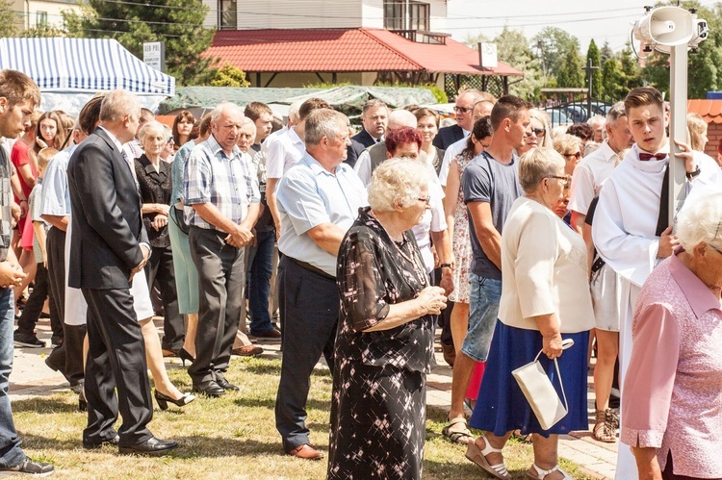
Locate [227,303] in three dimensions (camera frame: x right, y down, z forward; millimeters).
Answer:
(-1058, 504, 8156)

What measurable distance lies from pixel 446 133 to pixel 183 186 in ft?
11.9

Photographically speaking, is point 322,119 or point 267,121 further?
point 267,121

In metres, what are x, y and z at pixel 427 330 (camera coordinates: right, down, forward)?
(0.31, 0.41, 4.71)

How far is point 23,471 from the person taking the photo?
5.80m

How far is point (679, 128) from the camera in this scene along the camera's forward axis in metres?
4.77

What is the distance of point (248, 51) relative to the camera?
5666cm

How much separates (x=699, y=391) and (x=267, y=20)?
56904mm

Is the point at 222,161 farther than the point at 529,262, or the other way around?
the point at 222,161

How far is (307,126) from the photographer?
6168mm

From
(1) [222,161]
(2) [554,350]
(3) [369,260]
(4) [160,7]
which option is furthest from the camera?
(4) [160,7]

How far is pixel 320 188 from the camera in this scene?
6027 mm

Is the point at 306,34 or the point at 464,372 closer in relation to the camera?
the point at 464,372

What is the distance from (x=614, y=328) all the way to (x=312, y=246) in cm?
233

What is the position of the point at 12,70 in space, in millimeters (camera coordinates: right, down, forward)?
(-1960, -954, 5785)

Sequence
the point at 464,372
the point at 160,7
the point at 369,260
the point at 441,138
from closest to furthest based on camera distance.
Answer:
the point at 369,260 → the point at 464,372 → the point at 441,138 → the point at 160,7

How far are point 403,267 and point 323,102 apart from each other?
4.88m

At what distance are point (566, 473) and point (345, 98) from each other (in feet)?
70.6

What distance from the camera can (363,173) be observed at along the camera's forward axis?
8.41 metres

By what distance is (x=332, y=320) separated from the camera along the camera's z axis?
240 inches

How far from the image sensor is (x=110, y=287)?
604 centimetres

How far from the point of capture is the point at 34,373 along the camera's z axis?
344 inches

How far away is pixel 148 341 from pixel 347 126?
81.0 inches
